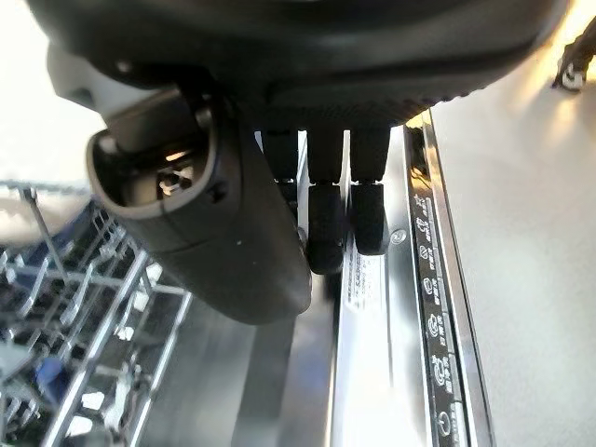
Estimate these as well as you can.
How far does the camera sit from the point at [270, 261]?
8 centimeters
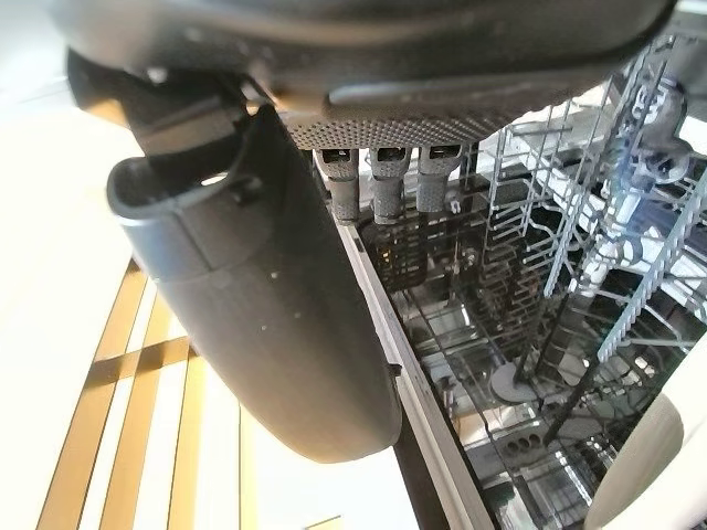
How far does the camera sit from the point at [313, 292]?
6 centimeters
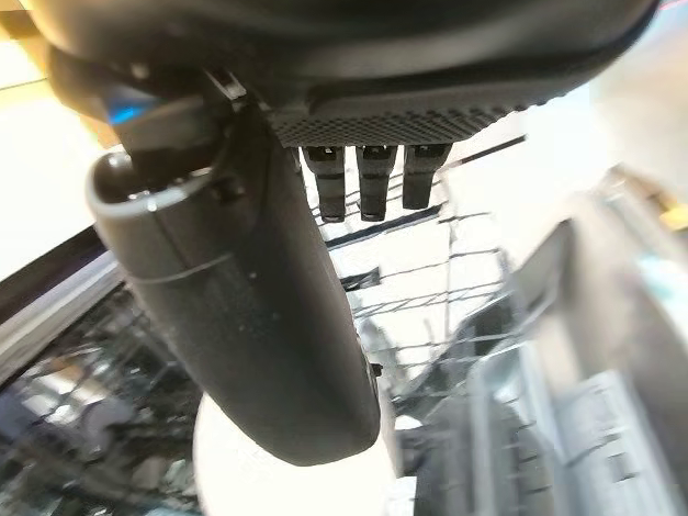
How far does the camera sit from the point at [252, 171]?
5 centimeters
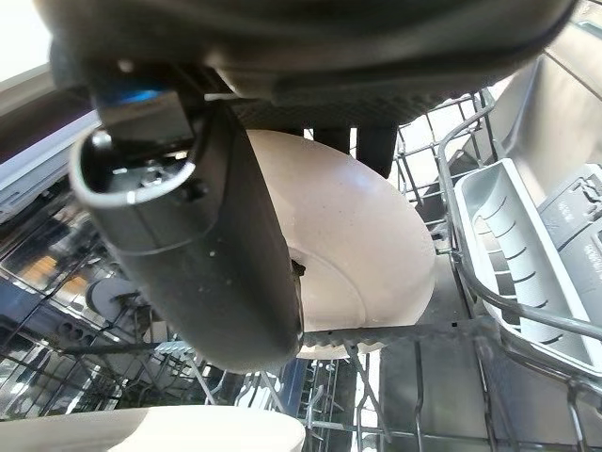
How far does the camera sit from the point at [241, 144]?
6 centimeters
